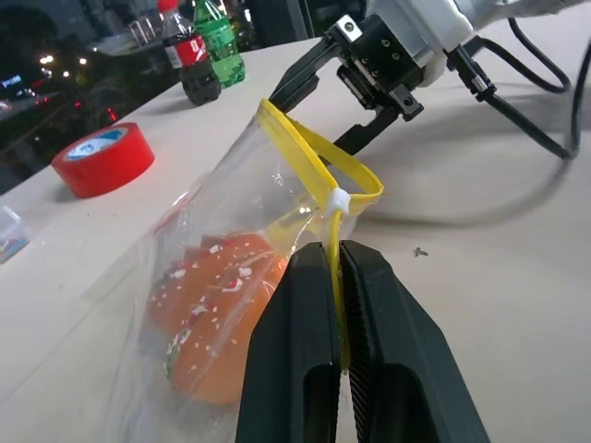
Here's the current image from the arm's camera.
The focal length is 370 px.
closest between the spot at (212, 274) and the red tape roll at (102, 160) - the spot at (212, 274)
